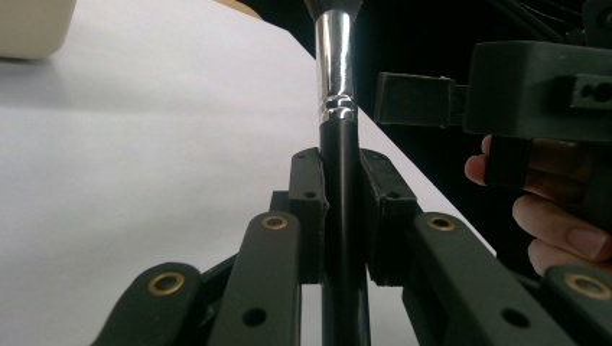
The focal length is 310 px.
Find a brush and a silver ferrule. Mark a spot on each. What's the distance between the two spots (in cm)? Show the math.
Brush: at (341, 276), depth ≈ 7.7 cm
Silver ferrule: at (334, 59), depth ≈ 9.6 cm
Difference in the image plane ≈ 6.0 cm
Depth difference = 9.6 - 7.7 = 1.9 cm
Distance = sqrt(difference in the image plane^2 + depth difference^2) = sqrt(6.0^2 + 1.9^2) = 6.3 cm
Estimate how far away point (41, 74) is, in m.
0.166
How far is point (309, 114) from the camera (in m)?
0.360
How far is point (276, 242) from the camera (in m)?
0.063
